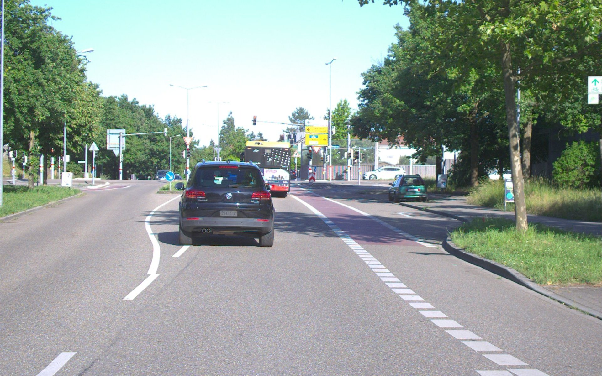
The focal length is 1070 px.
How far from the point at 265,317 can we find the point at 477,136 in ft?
193

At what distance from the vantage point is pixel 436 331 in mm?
10537

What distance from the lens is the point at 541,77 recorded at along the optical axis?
78.4ft

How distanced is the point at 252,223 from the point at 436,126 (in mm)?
39226

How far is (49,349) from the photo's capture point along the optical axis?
913 cm

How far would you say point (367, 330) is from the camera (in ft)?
34.7

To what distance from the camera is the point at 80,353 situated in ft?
29.3

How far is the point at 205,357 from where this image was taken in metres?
8.84

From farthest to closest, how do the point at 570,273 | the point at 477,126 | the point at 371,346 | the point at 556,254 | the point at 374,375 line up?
the point at 477,126
the point at 556,254
the point at 570,273
the point at 371,346
the point at 374,375

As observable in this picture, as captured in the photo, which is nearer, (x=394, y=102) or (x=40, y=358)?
(x=40, y=358)

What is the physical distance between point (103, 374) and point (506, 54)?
1597 cm

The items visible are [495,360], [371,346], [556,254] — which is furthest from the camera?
[556,254]

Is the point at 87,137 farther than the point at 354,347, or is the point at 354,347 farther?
the point at 87,137

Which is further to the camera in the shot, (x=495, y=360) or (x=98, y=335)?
(x=98, y=335)

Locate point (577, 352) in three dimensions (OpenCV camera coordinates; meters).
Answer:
(2.48, 1.49, 9.56)

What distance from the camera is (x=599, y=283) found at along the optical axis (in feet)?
47.0

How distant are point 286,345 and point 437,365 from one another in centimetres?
152

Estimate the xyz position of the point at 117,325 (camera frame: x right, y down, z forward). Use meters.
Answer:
(-1.77, 1.37, 10.48)

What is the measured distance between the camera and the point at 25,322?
10667 mm

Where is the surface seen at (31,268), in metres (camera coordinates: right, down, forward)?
(-4.07, 1.27, 16.32)

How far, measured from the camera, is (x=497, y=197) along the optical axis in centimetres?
4792

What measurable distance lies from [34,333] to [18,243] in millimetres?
12239

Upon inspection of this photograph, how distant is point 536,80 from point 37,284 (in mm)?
14205
